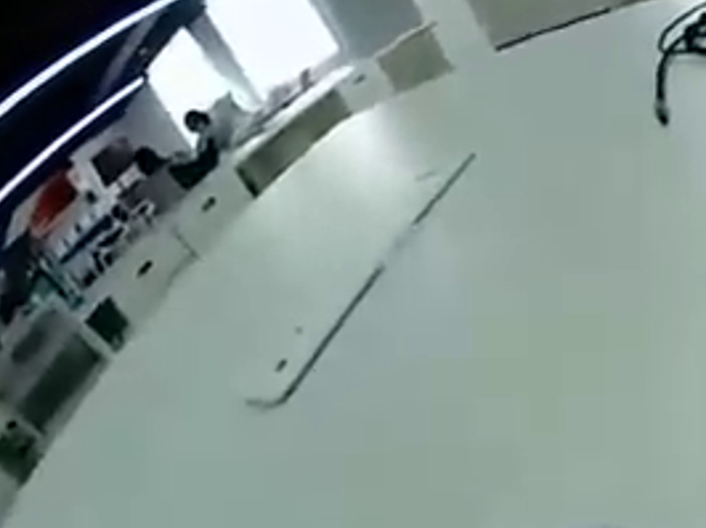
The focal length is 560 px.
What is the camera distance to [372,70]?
3168mm

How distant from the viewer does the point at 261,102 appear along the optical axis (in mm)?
6126

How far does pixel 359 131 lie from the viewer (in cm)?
97.5

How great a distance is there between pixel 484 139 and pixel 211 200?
211.3 cm

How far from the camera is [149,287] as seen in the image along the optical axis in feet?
6.918

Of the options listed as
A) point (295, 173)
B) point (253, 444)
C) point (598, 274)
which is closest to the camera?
point (598, 274)

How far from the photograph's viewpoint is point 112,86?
6285mm

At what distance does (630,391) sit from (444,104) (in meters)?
0.639

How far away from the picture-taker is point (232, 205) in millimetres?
2507

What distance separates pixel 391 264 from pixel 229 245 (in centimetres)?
52.4

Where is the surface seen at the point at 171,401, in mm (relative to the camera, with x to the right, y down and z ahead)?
(-179, 121, 502)

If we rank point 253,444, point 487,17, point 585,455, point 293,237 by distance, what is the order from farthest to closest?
point 487,17
point 293,237
point 253,444
point 585,455

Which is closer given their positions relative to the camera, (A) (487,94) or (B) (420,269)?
(B) (420,269)

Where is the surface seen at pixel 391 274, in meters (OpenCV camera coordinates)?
(0.027, 0.008, 0.398)

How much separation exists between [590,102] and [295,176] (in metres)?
0.631

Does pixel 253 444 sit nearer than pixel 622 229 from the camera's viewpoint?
No

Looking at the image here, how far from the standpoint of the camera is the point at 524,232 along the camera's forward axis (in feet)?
1.074

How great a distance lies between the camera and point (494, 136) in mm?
510

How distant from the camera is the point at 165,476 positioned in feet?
1.268

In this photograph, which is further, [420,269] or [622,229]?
[420,269]

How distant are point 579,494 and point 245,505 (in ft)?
0.640

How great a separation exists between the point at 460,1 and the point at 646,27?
4183 millimetres

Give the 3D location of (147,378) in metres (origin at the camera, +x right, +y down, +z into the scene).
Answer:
(-0.249, 0.122, 0.620)
